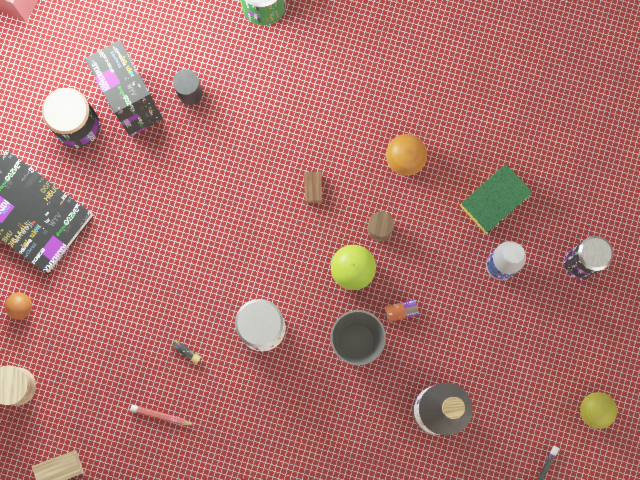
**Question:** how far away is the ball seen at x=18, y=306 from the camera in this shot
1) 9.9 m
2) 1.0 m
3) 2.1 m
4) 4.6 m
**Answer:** 3

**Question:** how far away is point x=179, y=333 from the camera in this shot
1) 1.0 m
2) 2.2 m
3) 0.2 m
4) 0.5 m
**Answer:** 2

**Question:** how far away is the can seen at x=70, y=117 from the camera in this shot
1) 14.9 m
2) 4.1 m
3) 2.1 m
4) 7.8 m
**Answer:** 3

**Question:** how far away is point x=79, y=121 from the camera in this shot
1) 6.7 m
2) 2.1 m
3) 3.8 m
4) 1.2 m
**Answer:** 2

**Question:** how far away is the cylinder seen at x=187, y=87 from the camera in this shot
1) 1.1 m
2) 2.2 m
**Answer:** 2

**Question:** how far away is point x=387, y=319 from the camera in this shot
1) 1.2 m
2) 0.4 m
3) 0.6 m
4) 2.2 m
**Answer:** 4

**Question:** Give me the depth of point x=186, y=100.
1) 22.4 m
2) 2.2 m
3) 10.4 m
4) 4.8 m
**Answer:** 2

